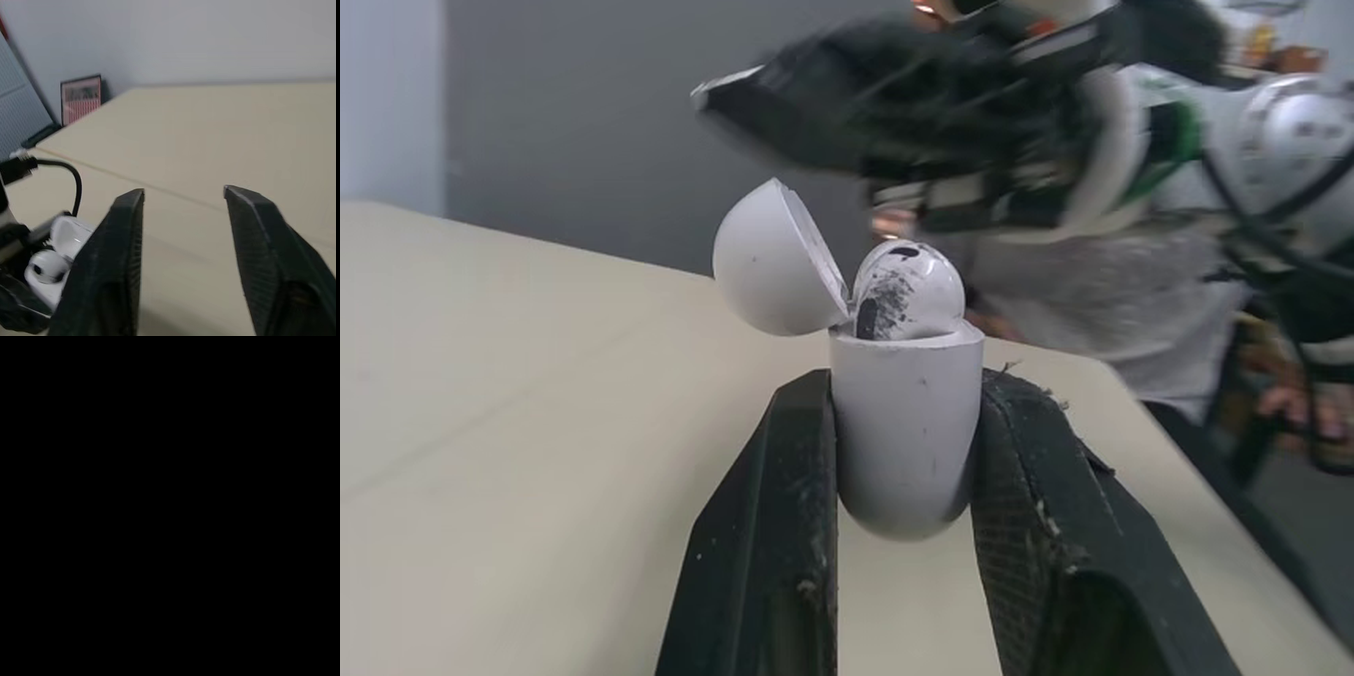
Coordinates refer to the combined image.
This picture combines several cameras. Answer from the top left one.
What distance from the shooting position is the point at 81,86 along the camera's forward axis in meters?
1.039

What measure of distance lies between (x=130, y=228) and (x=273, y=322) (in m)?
0.041

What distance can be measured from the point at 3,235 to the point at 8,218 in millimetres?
15

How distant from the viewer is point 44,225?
0.656 feet

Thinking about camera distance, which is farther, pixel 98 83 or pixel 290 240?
pixel 98 83

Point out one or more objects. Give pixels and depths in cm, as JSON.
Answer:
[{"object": "open case", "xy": [57, 259], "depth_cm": 15.8}]

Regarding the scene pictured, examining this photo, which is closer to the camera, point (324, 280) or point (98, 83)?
point (324, 280)

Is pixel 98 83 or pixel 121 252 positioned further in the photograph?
pixel 98 83

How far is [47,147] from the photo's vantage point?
74.0 cm

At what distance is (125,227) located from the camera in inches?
2.72

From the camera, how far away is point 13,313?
0.476 ft

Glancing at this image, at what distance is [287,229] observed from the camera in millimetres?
68

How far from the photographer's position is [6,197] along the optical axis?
0.187 meters

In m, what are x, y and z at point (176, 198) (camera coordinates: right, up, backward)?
(0.012, -0.043, -0.389)

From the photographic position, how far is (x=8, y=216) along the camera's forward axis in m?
0.192

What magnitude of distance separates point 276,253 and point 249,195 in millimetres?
25

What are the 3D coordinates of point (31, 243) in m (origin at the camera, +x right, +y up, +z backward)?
(-0.094, -0.052, -0.186)

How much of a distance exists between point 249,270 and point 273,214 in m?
0.018
